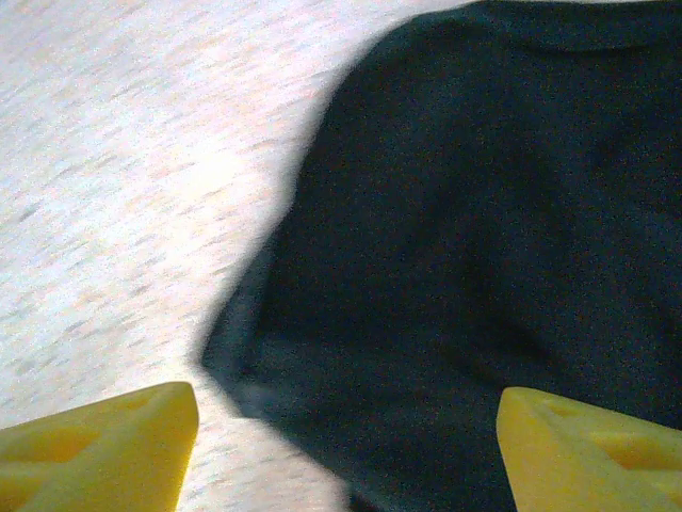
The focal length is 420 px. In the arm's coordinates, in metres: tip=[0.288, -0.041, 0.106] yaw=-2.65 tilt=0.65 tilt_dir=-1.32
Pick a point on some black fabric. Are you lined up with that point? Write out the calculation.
Black fabric: at (476, 240)
Going straight down, the gripper lands at: (313, 366)
Gap right in the picture ~ 0.075 m
Gap up in the picture ~ 0.056 m
Picture right, in the arm's axes = (cos(yaw), sin(yaw)) = (cos(-2.65), sin(-2.65)) = (-0.882, -0.472)
Picture up, in the arm's axes = (-sin(yaw), cos(yaw)) = (0.472, -0.882)
Move = gap right * picture right + gap up * picture up = 0.075 * (-0.882, -0.472) + 0.056 * (0.472, -0.882) = (-0.040, -0.085) m
Target = tip + move = (0.288, -0.041) + (-0.040, -0.085) = (0.248, -0.126) m
Length of the move = sqrt((-0.040)**2 + (-0.085)**2) = 0.094 m
Lined up (within 0.02 m)? 0.094 >= 0.02, so no
